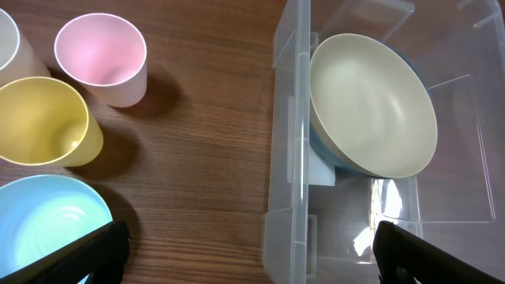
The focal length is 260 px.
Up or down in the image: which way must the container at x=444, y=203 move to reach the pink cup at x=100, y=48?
Up

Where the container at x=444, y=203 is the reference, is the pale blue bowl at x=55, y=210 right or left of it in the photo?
Left

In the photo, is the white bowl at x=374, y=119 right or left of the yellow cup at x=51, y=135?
Right

